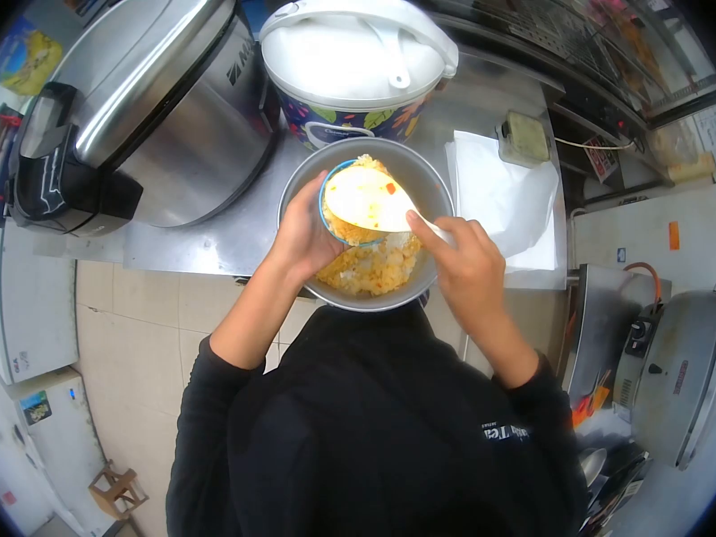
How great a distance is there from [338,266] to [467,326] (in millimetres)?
249

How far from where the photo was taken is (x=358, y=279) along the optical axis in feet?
1.526

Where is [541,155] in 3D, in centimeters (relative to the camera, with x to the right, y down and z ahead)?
(37.7, -23.4, 43.8)

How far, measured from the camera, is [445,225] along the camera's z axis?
0.264 meters

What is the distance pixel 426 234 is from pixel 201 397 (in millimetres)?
294

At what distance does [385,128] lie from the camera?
1.155 ft

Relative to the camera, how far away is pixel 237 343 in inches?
10.90

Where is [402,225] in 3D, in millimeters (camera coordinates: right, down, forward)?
(43, -41, 260)

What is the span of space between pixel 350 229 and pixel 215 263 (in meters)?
0.317

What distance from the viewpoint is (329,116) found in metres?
0.307

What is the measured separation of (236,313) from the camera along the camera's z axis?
0.278 meters

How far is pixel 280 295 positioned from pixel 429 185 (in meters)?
0.248

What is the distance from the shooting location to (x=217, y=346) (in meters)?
0.278

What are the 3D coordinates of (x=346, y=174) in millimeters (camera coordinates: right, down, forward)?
(-11, -92, 260)

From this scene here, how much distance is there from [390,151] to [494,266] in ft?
0.730

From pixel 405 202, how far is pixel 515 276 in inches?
14.88

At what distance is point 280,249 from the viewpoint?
267 millimetres

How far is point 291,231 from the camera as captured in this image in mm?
264
